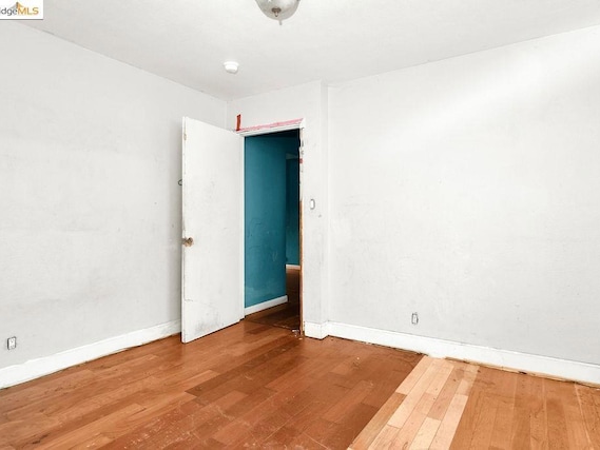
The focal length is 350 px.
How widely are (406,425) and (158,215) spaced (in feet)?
9.35

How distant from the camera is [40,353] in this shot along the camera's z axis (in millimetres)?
2693

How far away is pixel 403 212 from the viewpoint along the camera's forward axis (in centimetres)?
338

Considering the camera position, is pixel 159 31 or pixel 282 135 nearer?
pixel 159 31

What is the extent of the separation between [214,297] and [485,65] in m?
3.40

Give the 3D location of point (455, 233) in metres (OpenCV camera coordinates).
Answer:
(1.37, 0.07, 3.15)

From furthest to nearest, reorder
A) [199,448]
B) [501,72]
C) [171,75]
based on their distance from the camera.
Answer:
[171,75], [501,72], [199,448]

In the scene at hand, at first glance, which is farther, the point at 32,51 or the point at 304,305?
the point at 304,305

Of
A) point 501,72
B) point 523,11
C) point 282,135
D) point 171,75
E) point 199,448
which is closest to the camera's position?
point 199,448

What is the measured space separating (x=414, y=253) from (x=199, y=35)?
262 centimetres

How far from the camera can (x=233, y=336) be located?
3.69 metres

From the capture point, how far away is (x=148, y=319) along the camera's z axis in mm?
3477

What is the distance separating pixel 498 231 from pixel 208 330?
2941 millimetres

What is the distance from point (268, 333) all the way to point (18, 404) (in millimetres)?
2131

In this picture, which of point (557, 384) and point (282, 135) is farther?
point (282, 135)

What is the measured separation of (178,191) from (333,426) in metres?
2.75

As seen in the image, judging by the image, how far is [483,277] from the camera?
302 centimetres

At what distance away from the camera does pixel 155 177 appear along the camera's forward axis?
354 cm

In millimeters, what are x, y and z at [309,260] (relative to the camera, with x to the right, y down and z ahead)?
(99, 381, 3752)

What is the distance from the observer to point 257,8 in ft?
7.88

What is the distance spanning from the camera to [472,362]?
3.02 meters

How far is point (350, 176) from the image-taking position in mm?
3679

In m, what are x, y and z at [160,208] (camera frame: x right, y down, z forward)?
(-1.43, -0.17, 3.59)
